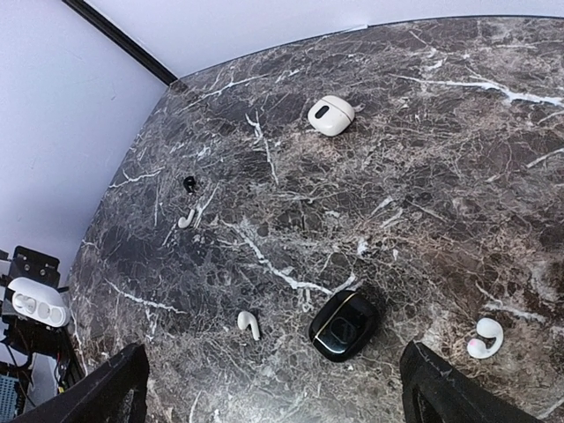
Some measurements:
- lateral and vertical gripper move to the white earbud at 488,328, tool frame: 5.5 in to the right, then 1.8 in down
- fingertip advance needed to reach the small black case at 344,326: 3.4 in
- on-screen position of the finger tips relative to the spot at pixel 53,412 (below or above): above
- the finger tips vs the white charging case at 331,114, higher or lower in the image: lower
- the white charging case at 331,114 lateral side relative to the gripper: right
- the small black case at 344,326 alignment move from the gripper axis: 2.0 in to the right, then 2.9 in down
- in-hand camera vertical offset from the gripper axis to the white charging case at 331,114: 1.9 in up
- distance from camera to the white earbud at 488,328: 6.0 in
